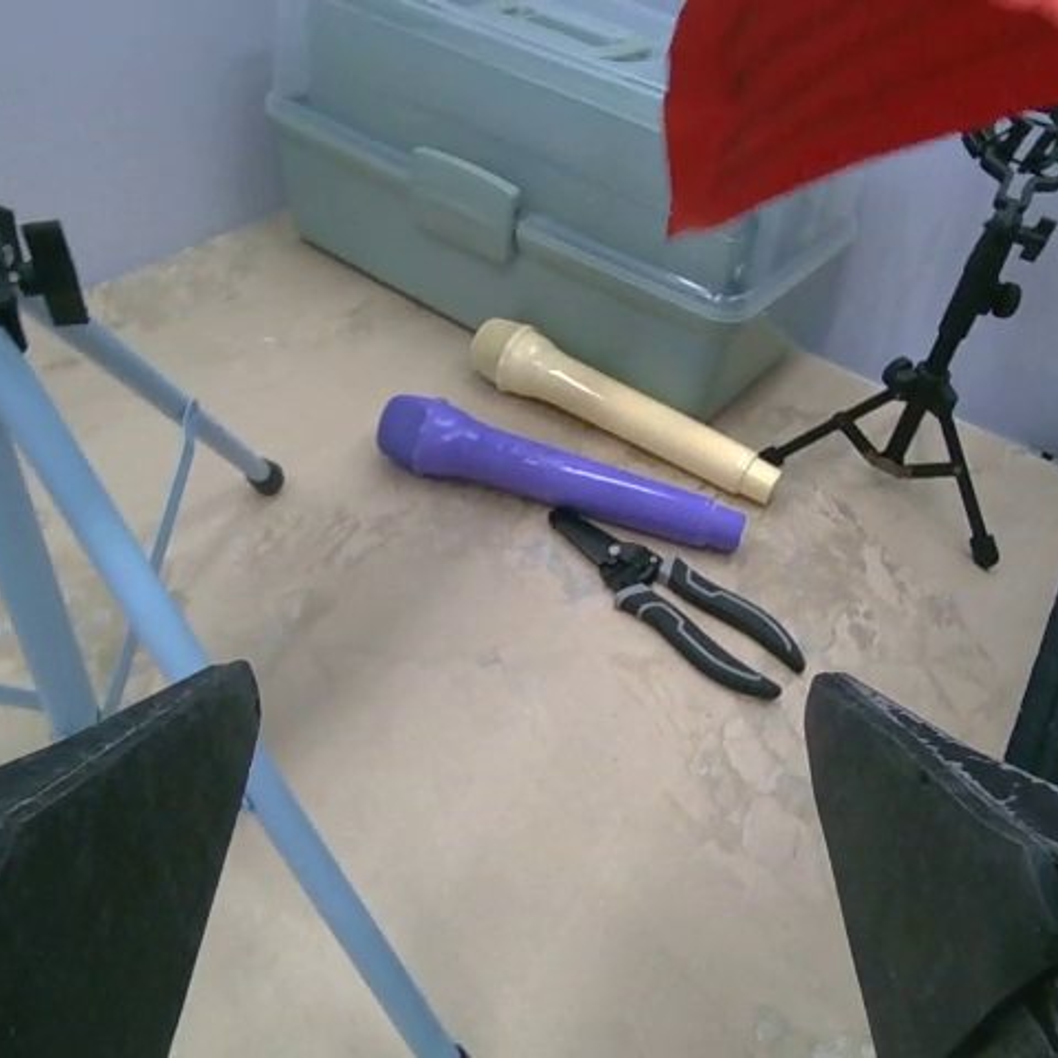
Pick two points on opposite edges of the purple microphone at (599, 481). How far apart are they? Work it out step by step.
Physical size ≈ 23.4 cm
Edge pixels: (378, 423), (746, 520)
Size in the image = √((746 − 378)² + (520 − 423)²) = 381 px
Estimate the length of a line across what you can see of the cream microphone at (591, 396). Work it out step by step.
Physical size ≈ 23.2 cm
Edge pixels: (475, 338), (774, 488)
Size in the image = √((774 − 475)² + (488 − 338)²) = 335 px
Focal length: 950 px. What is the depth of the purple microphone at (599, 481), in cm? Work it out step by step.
Depth = focal length × physical size / size in the image = 950 × 23.4 / 381 = 58.3 cm
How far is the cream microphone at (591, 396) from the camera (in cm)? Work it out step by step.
Depth = focal length × physical size / size in the image = 950 × 23.2 / 335 = 65.8 cm
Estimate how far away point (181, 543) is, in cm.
53.7
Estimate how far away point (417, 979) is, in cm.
38.5
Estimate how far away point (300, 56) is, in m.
0.70
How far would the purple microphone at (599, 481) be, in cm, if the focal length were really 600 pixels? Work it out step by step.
Depth = focal length × physical size / size in the image = 600 × 23.4 / 381 = 36.9 cm
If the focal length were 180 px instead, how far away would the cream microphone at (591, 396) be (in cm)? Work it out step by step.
Depth = focal length × physical size / size in the image = 180 × 23.2 / 335 = 12.5 cm
